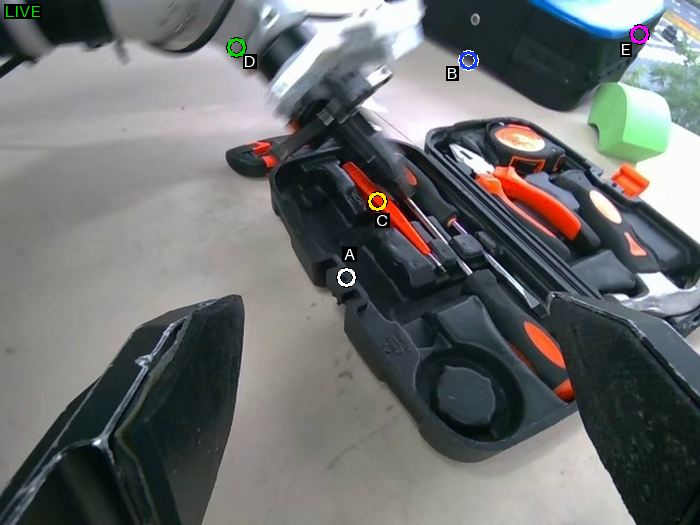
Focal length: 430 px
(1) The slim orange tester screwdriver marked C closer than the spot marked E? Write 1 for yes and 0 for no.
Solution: 1
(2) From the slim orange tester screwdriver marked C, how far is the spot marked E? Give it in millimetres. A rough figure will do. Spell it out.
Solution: four hundred thirty-three millimetres
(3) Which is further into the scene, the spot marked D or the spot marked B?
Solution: the spot marked B
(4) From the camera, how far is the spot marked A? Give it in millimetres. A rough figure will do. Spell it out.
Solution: two hundred sixty-three millimetres
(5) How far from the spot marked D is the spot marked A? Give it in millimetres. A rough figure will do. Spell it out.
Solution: one hundred seventy-one millimetres
